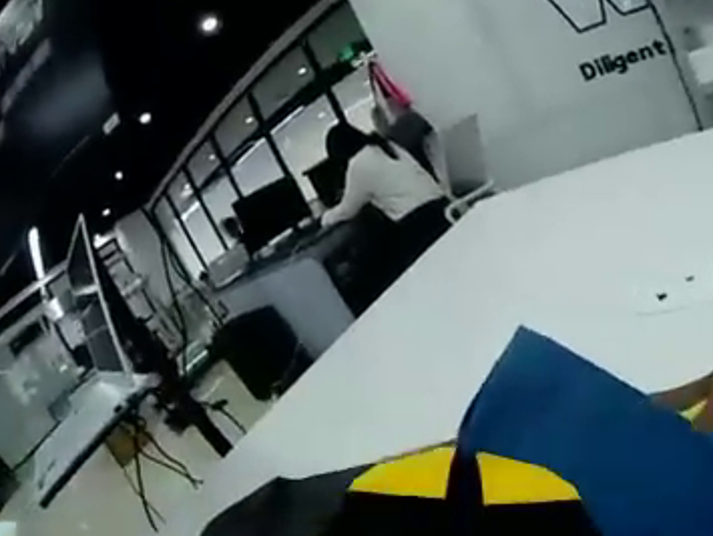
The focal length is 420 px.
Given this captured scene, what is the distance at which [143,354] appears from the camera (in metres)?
0.67

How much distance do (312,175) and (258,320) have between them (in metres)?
1.76

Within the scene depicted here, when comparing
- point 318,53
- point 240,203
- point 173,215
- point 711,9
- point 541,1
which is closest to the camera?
point 711,9

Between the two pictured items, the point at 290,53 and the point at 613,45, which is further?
the point at 290,53

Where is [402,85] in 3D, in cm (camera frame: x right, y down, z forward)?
(24.6, -112.9, 245.0)

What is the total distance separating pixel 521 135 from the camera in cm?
233.9

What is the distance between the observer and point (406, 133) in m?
2.36

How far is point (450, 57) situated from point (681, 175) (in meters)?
2.01

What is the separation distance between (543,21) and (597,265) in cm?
224.9

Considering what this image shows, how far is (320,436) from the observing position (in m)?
0.43

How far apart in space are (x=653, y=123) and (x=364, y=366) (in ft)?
7.55

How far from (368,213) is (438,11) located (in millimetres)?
1259

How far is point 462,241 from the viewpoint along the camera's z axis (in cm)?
79.1

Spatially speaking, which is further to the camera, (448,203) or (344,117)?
(344,117)

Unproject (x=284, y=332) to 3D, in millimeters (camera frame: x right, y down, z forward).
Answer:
(-432, 371, 2454)

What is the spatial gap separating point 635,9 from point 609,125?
735mm

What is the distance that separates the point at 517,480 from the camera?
0.08 metres

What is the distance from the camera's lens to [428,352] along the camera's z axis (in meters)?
0.47

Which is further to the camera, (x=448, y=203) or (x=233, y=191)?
(x=233, y=191)

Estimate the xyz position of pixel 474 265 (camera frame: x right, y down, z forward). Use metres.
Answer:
(0.183, -0.003, 0.639)

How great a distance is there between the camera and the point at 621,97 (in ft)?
6.28

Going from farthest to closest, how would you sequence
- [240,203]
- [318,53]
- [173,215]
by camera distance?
[173,215]
[318,53]
[240,203]

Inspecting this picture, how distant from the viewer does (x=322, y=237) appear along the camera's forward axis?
215.5cm
